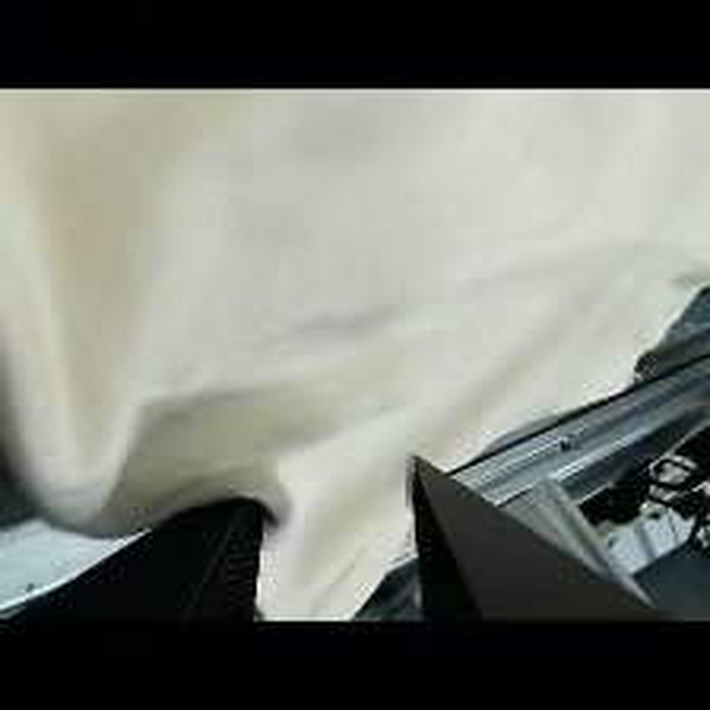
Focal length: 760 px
Does the gap between the lens and the surface at <648, 419> exceed 200 mm?
yep
Please tell me the depth of the surface at <702, 356> as seen from the camera.
Approximately 440 mm.
The surface at <603, 508> — depth?
The surface at <603, 508> sits about 611 mm away.
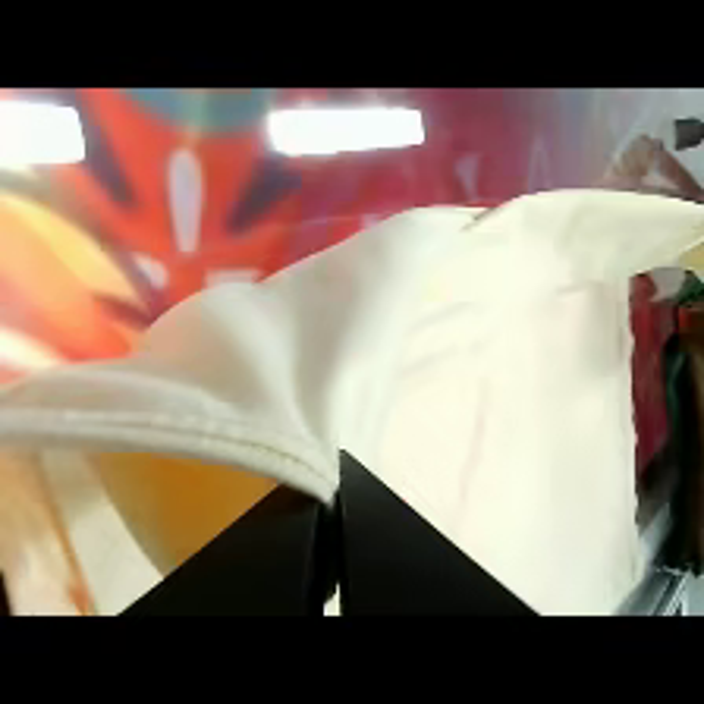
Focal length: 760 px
Does the gap between the lens and the surface at <658, 583> exceed 600 mm?
yep
Please tell me the depth of the surface at <152, 108> as seen from the camera.
Approximately 329 mm.
The surface at <275, 124> — depth?
The surface at <275, 124> sits about 382 mm away.
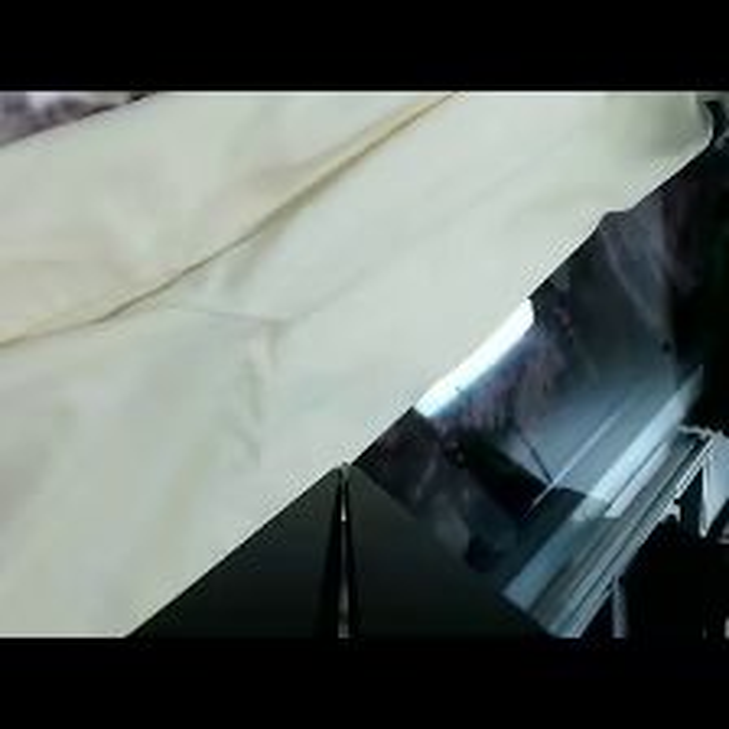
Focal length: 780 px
Does the gap between the lens and the surface at <151, 118> exceed 200 mm?
yep
Please tell me the depth of the surface at <395, 242> as seen from the camera.
Approximately 445 mm.
The surface at <522, 336> — depth?
The surface at <522, 336> sits about 597 mm away.
